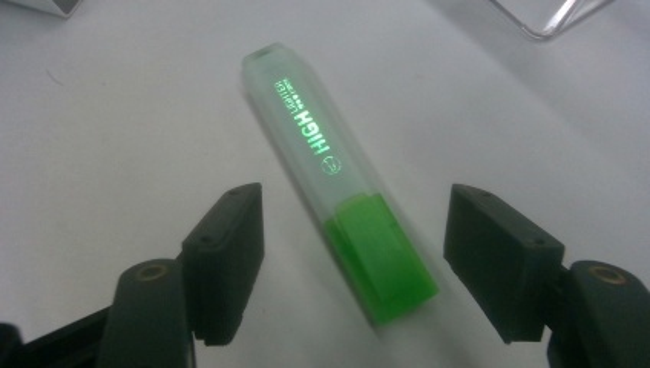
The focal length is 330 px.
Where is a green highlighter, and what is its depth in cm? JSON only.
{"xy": [338, 207], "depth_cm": 11.9}
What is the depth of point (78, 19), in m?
0.17
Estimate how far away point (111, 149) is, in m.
0.15
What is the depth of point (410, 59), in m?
0.15
